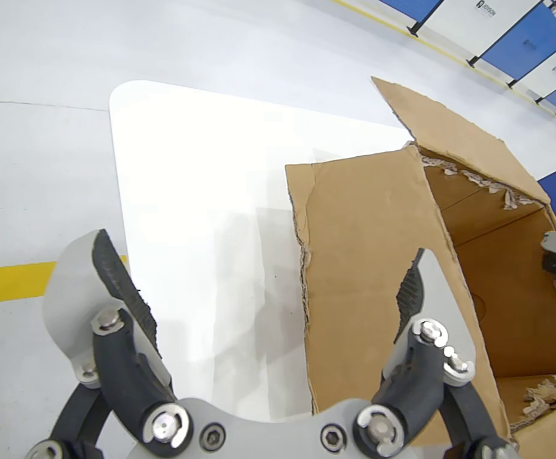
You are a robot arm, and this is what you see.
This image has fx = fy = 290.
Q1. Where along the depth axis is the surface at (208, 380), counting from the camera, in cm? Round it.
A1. around 24 centimeters

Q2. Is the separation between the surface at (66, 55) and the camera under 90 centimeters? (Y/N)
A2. N

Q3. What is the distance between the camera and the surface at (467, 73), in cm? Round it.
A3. around 385 centimeters

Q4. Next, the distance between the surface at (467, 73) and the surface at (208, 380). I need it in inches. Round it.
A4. around 197 inches

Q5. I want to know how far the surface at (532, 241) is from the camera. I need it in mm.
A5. around 403 millimeters

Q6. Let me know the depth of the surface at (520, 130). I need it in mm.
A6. around 3997 millimeters

